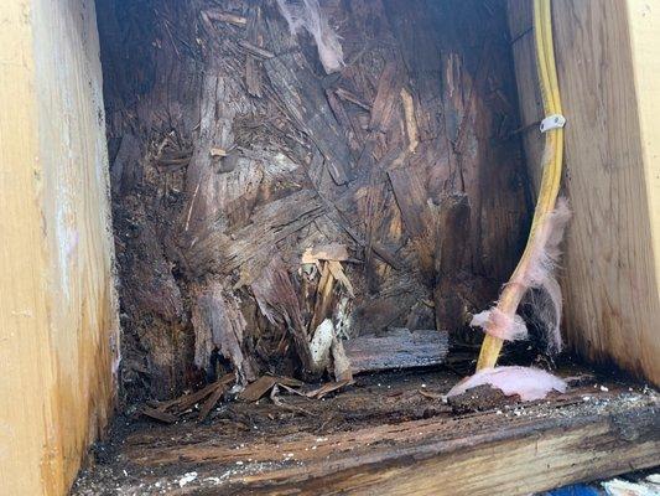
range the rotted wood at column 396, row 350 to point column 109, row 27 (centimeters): 34
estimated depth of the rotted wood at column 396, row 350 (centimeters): 68
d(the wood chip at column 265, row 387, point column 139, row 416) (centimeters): 10
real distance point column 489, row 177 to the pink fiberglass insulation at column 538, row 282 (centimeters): 11
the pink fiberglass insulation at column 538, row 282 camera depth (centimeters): 65
